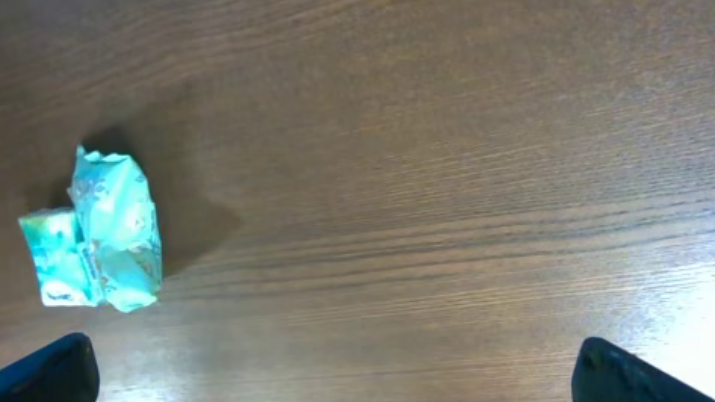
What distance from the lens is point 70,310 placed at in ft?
1.31

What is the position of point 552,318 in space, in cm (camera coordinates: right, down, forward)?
(12.3, 7.4, 31.9)

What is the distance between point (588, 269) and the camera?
0.31 meters

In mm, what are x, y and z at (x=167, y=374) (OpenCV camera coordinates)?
(-155, 141, 395)

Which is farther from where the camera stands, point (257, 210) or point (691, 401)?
point (257, 210)

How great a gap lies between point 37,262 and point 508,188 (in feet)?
1.10

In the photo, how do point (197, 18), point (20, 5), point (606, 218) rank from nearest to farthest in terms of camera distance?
point (606, 218) < point (197, 18) < point (20, 5)

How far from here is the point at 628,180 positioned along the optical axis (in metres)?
0.29

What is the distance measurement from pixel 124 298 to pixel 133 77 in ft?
0.51

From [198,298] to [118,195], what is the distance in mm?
102

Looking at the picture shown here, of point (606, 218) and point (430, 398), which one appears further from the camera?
point (430, 398)

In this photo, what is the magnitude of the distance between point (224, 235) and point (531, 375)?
0.754ft

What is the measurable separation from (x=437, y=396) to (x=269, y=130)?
8.57 inches

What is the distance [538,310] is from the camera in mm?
319

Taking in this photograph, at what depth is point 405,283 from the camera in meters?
0.33

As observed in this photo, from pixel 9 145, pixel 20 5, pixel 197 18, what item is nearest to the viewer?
pixel 197 18

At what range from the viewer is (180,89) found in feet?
1.09

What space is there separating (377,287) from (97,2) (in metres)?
0.28

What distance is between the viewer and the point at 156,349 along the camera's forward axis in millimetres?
391

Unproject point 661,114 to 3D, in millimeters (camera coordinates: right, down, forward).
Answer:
(168, -49, 278)

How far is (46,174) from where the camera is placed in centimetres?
37.3

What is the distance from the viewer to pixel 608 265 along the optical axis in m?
0.30

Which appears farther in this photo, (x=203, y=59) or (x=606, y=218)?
(x=203, y=59)
